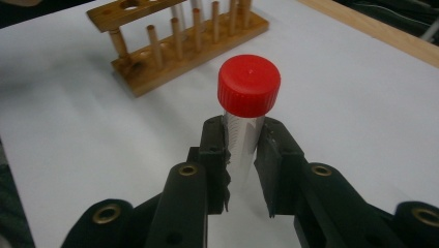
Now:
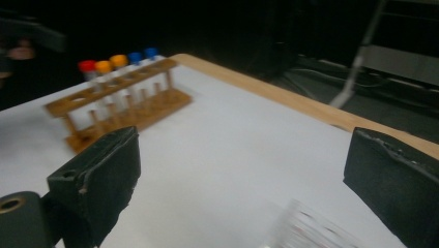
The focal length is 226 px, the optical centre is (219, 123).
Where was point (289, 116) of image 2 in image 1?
[405, 63]
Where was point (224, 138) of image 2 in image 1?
[315, 85]
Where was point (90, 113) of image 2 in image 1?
[146, 29]
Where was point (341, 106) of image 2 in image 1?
hidden
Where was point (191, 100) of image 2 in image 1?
[267, 27]
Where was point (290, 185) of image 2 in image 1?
[416, 164]
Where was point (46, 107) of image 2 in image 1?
[91, 15]
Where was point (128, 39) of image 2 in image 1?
out of view
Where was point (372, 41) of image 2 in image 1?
out of view
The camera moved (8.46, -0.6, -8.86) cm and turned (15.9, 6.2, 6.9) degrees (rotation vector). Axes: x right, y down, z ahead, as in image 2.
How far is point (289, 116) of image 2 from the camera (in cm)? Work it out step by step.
Match in image 1: (405, 63)
Lens distortion: small
Corrected for the turn = (405, 63) rotated by (-15.9, -6.2, -6.9) degrees = (357, 111)
Disparity in x = 357 - 289 = 68 px
Pixels from centre = 357 - 219 = 138 px
Depth = (focal length * move right - pixels from centre * move ahead) / disparity = (226 * 8.46 - 138 * (-8.86)) / 68 = (1911.96 - (-1222.68)) / 68 = 3134.64 / 68 = 46.1 cm
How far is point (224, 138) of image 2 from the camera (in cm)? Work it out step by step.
Match in image 1: (315, 85)
Lens distortion: small
Corrected for the turn = (315, 85) rotated by (-15.9, -6.2, -6.9) degrees = (285, 139)
Disparity in x = 285 - 224 = 61 px
Pixels from centre = 285 - 219 = 66 px
Depth = (focal length * move right - pixels from centre * move ahead) / disparity = (226 * 8.46 - 66 * (-8.86)) / 61 = (1911.96 - (-584.76)) / 61 = 2496.72 / 61 = 40.9 cm
